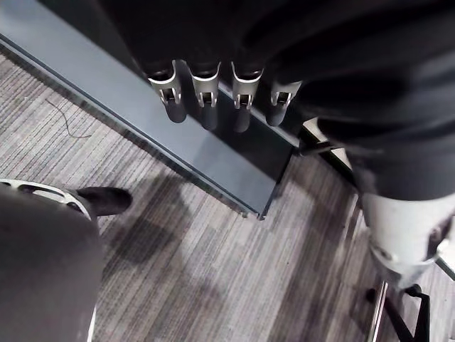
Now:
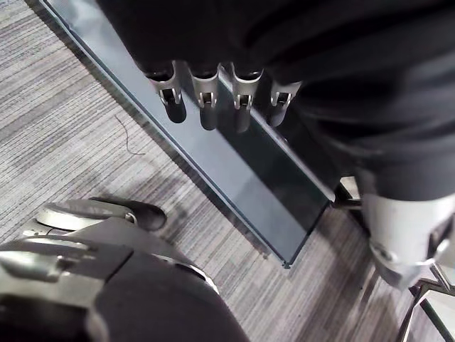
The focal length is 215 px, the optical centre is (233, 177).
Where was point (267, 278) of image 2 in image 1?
[250, 236]
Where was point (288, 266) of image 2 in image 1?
[263, 217]
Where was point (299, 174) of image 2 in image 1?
[258, 124]
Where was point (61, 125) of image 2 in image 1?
out of view
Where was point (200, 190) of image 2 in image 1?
[162, 163]
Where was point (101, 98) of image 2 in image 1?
[26, 83]
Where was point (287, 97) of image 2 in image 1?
on the gripper
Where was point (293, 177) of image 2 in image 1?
[252, 128]
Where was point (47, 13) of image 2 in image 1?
out of view
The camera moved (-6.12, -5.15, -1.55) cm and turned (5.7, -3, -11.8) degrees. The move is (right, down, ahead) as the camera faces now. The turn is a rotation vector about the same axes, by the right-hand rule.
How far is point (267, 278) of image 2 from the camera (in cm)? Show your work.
Same point in image 1: (250, 236)
Lens distortion: small
Corrected for the turn = (250, 236) rotated by (-5.7, 3, 11.8) degrees = (247, 263)
Shift in x = 247 − 267 = -20 px
Pixels from centre = 247 − 233 = 14 px
Depth = (focal length × move right − pixels from centre × move ahead) ÷ shift = (215 × (-6.12) − 14 × (-1.55)) ÷ (-20) = (-1315.8 − (-21.7)) ÷ (-20) = -1294.1 ÷ (-20) = 64.7 cm
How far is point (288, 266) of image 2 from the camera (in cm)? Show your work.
Same point in image 1: (263, 217)
Lens distortion: small
Corrected for the turn = (263, 217) rotated by (-5.7, 3, 11.8) degrees = (264, 247)
Shift in x = 264 − 288 = -24 px
Pixels from centre = 264 − 233 = 31 px
Depth = (focal length × move right − pixels from centre × move ahead) ÷ shift = (215 × (-6.12) − 31 × (-1.55)) ÷ (-24) = (-1315.8 − (-48.05)) ÷ (-24) = -1267.75 ÷ (-24) = 52.8 cm
